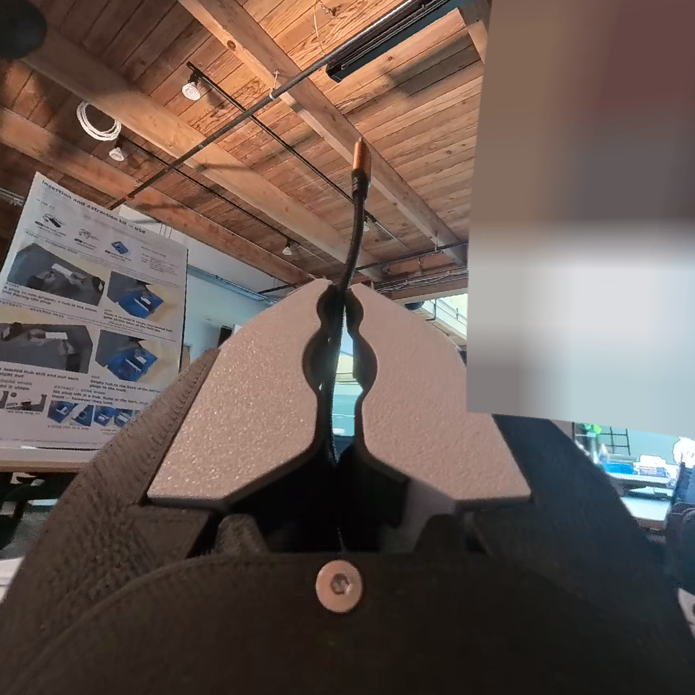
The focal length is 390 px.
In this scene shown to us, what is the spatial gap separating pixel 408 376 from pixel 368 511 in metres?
0.029

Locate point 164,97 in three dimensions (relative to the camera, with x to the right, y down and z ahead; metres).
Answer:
(-1.492, -2.054, 3.025)

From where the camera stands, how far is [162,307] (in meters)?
0.735

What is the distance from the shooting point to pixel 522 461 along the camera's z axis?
0.233 feet

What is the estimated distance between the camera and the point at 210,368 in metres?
0.090

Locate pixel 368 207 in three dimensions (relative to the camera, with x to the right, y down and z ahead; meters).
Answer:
(0.243, -1.601, 4.312)

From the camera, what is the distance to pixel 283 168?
3.773 meters

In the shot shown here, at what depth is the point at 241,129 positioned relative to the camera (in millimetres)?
3310

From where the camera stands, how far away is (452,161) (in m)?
3.485

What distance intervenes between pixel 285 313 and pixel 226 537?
6.1 cm

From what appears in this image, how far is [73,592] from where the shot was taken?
0.180 ft

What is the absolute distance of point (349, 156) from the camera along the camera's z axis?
3.109 meters

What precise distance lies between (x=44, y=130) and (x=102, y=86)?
126.2 centimetres

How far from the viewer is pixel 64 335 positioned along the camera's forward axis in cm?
59.2

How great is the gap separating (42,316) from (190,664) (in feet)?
2.272

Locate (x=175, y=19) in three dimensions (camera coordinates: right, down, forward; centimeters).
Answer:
(-112.5, -216.4, 238.7)
